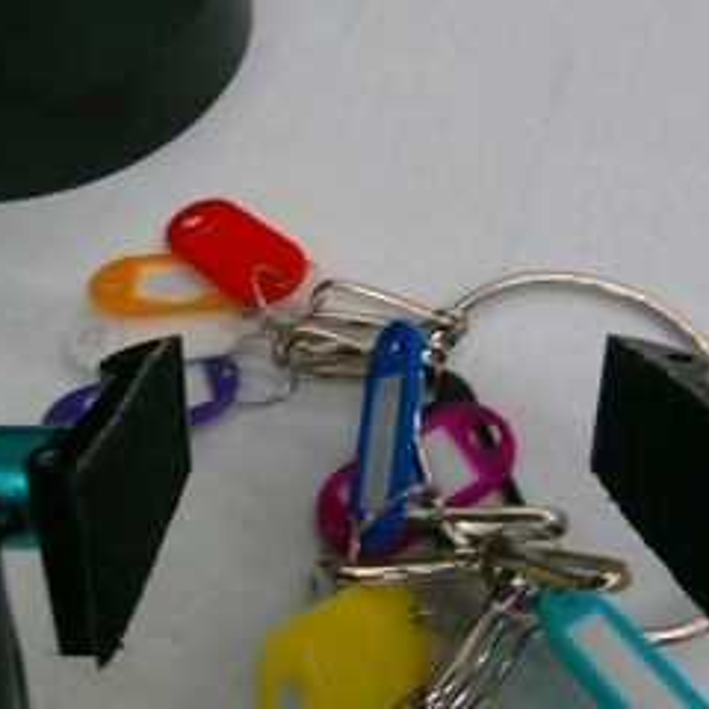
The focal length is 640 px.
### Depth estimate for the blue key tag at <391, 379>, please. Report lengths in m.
0.134m

